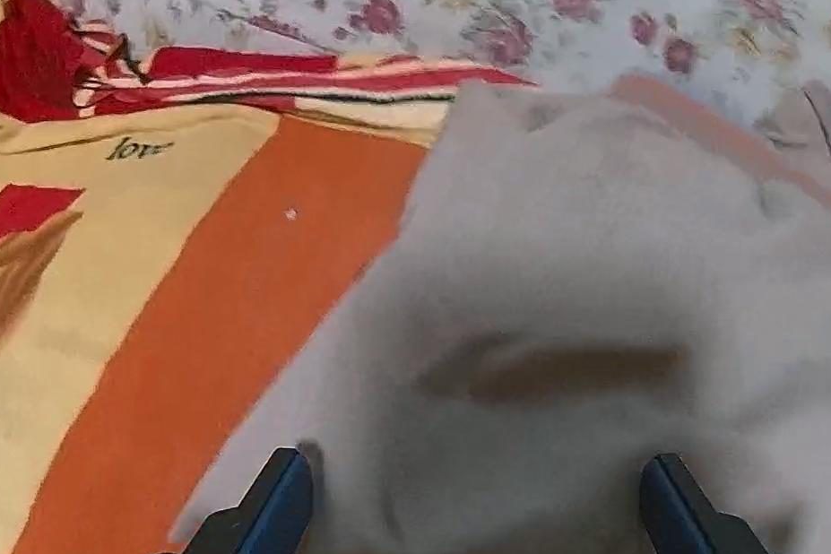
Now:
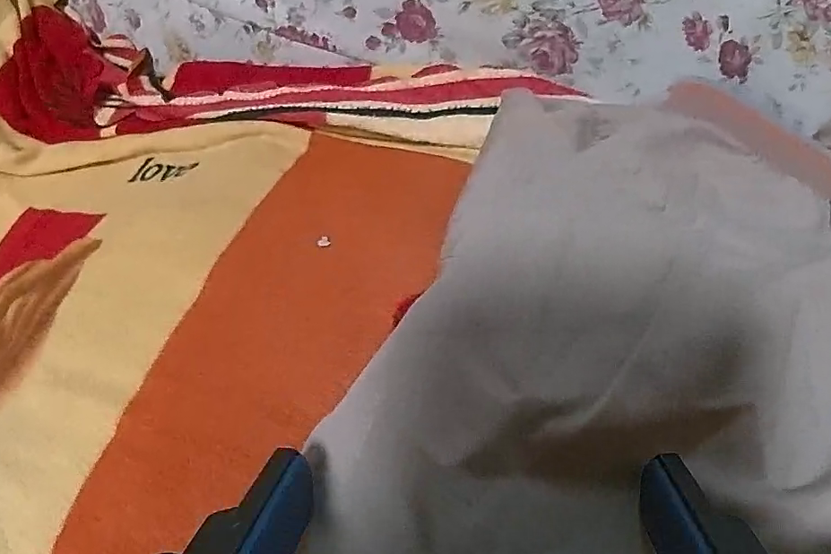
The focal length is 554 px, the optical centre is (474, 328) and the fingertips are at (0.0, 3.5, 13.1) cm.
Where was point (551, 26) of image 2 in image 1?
[507, 21]
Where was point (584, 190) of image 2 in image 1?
[534, 172]
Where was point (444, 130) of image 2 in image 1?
[405, 116]
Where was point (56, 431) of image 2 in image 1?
[41, 386]
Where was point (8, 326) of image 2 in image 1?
out of view
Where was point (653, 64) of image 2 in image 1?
[602, 57]
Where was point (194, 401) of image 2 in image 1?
[171, 354]
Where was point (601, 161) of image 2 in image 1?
[550, 147]
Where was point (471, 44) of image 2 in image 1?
[432, 36]
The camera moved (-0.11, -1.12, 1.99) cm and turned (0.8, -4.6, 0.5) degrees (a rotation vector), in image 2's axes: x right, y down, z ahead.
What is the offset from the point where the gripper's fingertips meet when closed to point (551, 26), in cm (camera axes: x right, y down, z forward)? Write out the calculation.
In image 1: (507, 21)
Lens distortion: too large to triangulate
Depth ~ 25.8 cm
Right of the camera ~ 4.0 cm
Down from the camera ~ -15.9 cm
From the fingertips = (right, down, depth) - fingertips = (4.0, -15.9, 25.8) - (0.0, 3.5, 13.1) = (4.0, -19.4, 12.7) cm
If I closed now, would that point be between the fingertips? no
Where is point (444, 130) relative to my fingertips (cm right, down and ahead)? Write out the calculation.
In image 1: (405, 116)
Lens distortion: small
Corrected for the turn = (405, 116) rotated by (-0.8, 4.6, -0.5) degrees = (448, 127)
Shift in x = 448 - 444 = 4 px, too small to triangulate
Depth ~ 26.8 cm
Right of the camera ~ -1.6 cm
Down from the camera ~ -10.0 cm
From the fingertips = (right, down, depth) - fingertips = (-1.6, -10.0, 26.8) - (0.0, 3.5, 13.1) = (-1.6, -13.5, 13.7) cm
If I closed now, would that point be between the fingertips? no
